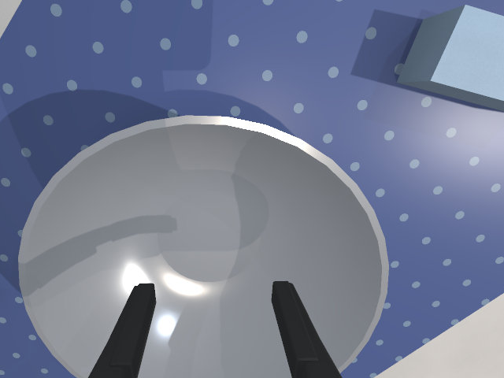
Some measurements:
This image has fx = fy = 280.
wrist view, how much up or down to line the jaws with the block? I need it in cm. A rough figure will do.
Up: 10 cm.
In the photo, does the block appear to the left of the hand? Answer yes or no.
No.
Of the bowl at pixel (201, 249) and the spot at pixel (242, 106), which is nearer to your fingertips?
The bowl.
Lining up with the spot at pixel (158, 220) — what's the left/right and up/down move for the gripper? I need it in cm. A rough figure will do.
Left: 3 cm / up: 1 cm.
In the photo, does the spot at pixel (308, 104) appear to the left of the hand? Answer yes or no.
No.
Quick one: depth of the spot at pixel (308, 104)? I need it in cm. A rough figure will do.
16 cm.
